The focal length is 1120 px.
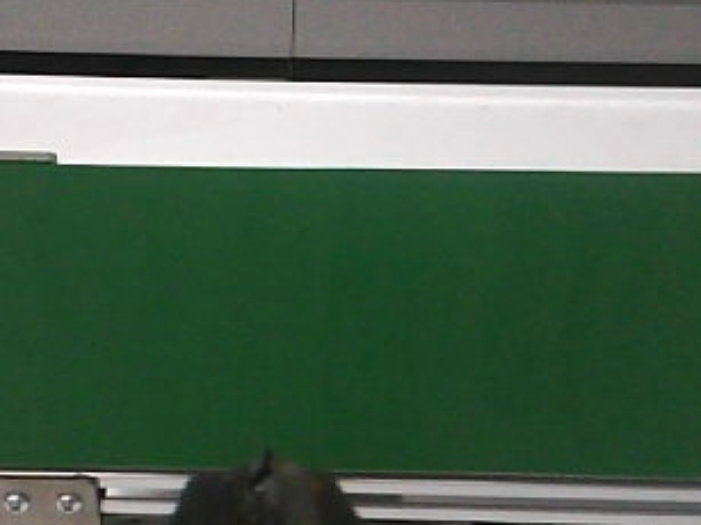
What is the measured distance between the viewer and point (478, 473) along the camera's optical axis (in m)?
0.335

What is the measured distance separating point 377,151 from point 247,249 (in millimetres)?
176

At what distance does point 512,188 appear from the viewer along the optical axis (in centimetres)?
43.9

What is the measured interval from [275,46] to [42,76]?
5.00 inches

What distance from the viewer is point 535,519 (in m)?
0.346

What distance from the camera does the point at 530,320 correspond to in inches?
15.18

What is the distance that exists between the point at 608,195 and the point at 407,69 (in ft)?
0.668

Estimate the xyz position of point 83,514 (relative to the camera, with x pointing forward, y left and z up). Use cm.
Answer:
(33.4, 8.1, -7.7)

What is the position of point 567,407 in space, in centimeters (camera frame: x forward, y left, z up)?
(35.7, -6.7, -4.5)

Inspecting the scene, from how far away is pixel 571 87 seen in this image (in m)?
0.614

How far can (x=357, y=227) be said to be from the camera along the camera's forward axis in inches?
16.42

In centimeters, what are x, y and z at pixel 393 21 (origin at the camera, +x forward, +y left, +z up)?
(59.0, -2.2, 12.5)

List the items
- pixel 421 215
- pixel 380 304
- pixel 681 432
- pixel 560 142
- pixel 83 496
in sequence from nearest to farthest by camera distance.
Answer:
pixel 83 496 → pixel 681 432 → pixel 380 304 → pixel 421 215 → pixel 560 142

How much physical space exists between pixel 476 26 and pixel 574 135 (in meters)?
0.077

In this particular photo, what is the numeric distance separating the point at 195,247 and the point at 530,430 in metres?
0.136

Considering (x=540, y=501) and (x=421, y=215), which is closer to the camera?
(x=540, y=501)

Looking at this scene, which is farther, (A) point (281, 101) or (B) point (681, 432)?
(A) point (281, 101)

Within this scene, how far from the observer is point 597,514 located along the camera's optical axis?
0.345 metres

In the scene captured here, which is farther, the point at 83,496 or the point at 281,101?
the point at 281,101

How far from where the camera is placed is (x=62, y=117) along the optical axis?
570 mm

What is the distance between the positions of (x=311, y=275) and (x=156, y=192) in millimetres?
74

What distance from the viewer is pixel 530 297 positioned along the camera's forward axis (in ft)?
1.290

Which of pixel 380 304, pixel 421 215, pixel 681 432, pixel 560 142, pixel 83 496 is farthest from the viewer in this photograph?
pixel 560 142
